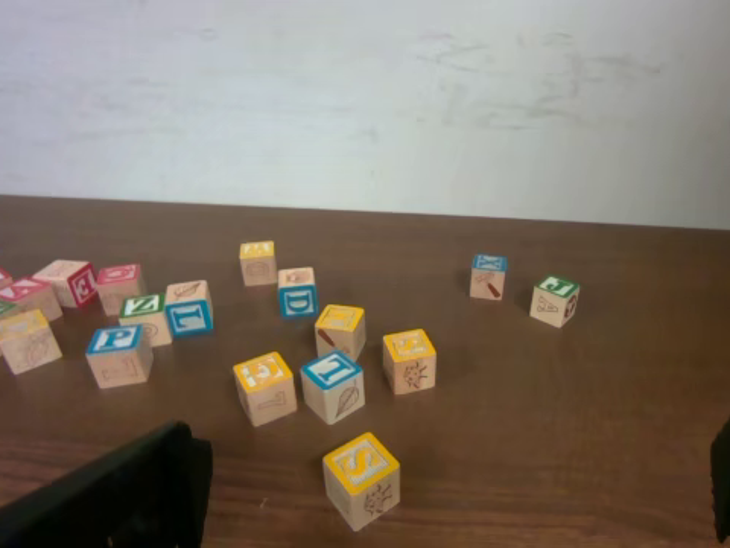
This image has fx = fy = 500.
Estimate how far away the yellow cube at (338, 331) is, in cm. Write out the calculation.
Physical size ≈ 3.9 cm
Edge pixels: (315, 328), (366, 335)
Size in pixels = √((366 - 315)² + (335 - 328)²) = 51 px
Distance from the camera = focal length × physical size / size in pixels = 500 × 3.9 / 51 = 38.2 cm
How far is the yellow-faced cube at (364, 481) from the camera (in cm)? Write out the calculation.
Physical size ≈ 4.3 cm
Edge pixels: (341, 446), (385, 512)
Size in pixels = √((385 - 341)² + (512 - 446)²) = 79 px
Distance from the camera = focal length × physical size / size in pixels = 500 × 4.3 / 79 = 27.2 cm
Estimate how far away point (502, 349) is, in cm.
40.2
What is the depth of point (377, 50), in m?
0.542
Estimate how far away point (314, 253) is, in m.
0.533
